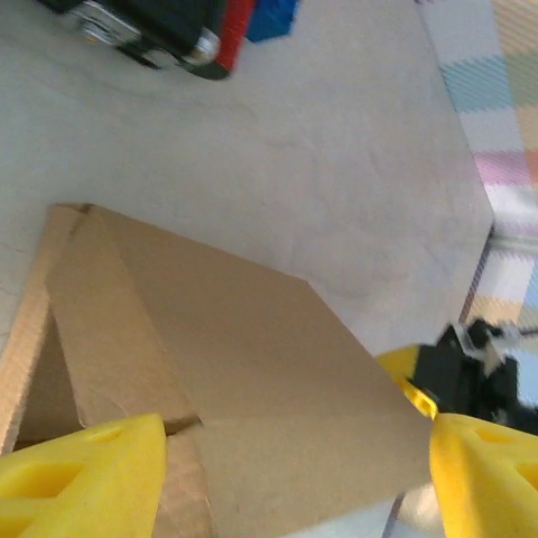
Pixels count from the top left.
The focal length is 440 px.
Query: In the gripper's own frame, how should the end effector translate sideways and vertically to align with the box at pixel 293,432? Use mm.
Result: 1 mm left, 62 mm down
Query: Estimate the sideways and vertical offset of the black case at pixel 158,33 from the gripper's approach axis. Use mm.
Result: 68 mm left, 83 mm up
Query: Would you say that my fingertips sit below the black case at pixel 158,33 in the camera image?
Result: yes
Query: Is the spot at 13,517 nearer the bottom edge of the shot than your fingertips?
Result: yes
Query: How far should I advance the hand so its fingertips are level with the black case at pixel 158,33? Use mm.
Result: 180 mm
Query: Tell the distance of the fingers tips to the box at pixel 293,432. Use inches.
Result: 3.4 in
